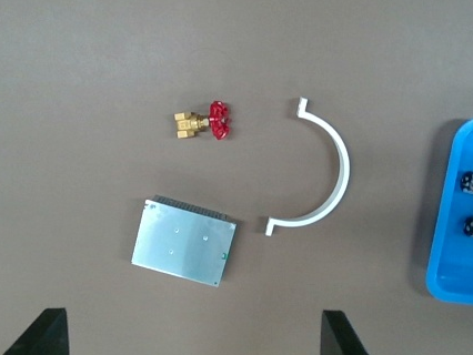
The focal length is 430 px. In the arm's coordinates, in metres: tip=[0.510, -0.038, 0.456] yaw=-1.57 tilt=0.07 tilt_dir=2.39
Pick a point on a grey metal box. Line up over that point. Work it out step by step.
Grey metal box: pixel (184, 239)
Spot straight below the gripper: (229, 169)
Gap right in the image ≈ -0.063 m
Gap up in the image ≈ -0.093 m
Image right, in the arm's axes = (cos(yaw), sin(yaw)) = (cos(-1.57), sin(-1.57)) = (0.001, -1.000)
Image up, in the arm's axes = (-sin(yaw), cos(yaw)) = (1.000, 0.001)
Move = gap right · image right + gap up · image up = -0.063 · (0.001, -1.000) + (-0.093) · (1.000, 0.001) = (-0.093, 0.063) m
Target = tip + move = (0.510, -0.038) + (-0.093, 0.063) = (0.417, 0.025) m
Length of the move = √((-0.093)² + 0.063²) = 0.112 m
Lined up already (within 0.02 m)? 0.112 ≥ 0.02, so no
